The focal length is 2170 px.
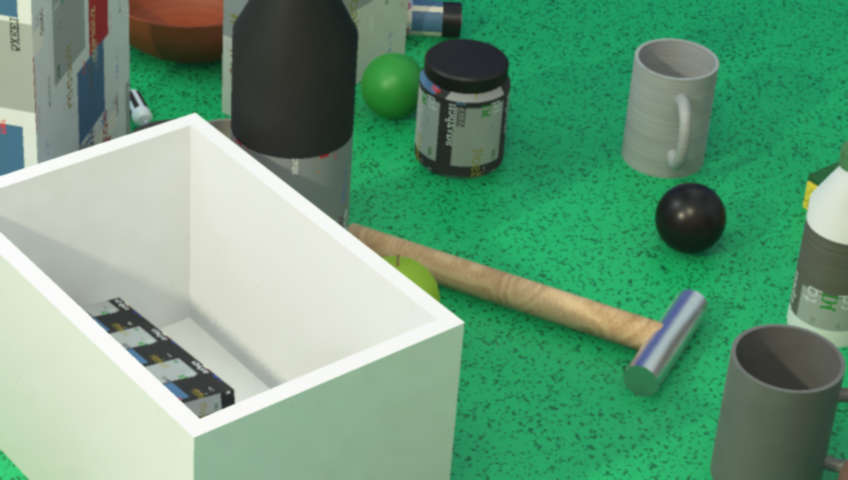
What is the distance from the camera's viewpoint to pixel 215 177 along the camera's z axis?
1512 millimetres

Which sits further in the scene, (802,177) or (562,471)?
(802,177)

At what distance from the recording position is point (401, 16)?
76.36 inches

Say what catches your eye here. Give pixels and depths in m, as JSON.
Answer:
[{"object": "jar", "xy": [462, 109], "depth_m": 1.755}, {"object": "battery", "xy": [434, 18], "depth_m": 1.979}]

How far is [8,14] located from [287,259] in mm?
260

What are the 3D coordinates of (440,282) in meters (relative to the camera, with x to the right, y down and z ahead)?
(0.013, 0.033, 1.658)

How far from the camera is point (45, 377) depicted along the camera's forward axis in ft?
4.513

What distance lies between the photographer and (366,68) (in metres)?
1.856

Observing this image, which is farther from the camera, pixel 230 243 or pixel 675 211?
pixel 675 211

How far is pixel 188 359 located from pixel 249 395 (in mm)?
136

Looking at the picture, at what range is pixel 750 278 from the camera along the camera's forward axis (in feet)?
5.596

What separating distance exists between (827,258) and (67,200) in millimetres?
555

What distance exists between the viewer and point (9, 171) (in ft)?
5.158

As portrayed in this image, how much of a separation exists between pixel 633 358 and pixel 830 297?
160mm

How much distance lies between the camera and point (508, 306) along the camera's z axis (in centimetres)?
164.2

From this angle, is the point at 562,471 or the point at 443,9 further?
the point at 443,9

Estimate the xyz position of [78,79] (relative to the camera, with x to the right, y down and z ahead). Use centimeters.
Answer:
(-25.9, -12.0, 162.1)

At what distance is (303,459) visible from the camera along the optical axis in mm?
1306
